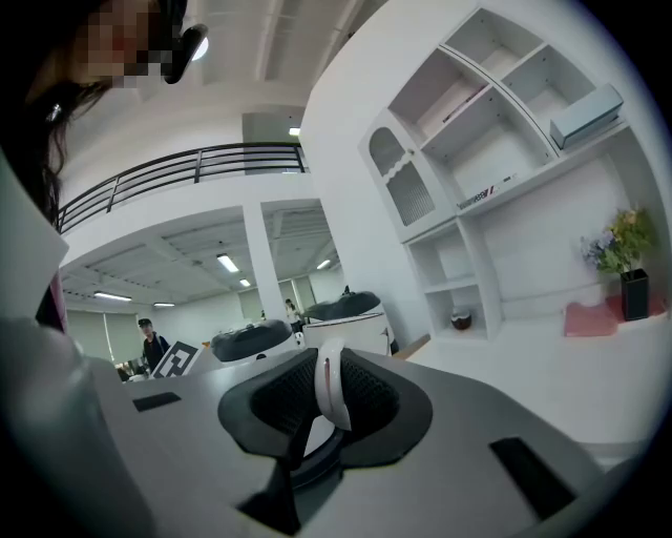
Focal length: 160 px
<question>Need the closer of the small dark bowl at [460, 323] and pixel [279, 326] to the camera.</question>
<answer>small dark bowl at [460, 323]</answer>
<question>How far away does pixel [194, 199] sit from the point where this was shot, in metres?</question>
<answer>1.440</answer>
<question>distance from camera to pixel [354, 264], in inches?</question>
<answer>67.2</answer>
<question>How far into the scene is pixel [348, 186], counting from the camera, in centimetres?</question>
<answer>148.7</answer>
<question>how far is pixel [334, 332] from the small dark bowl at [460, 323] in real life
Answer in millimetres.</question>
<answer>830</answer>
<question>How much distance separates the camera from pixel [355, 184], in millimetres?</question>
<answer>1380</answer>
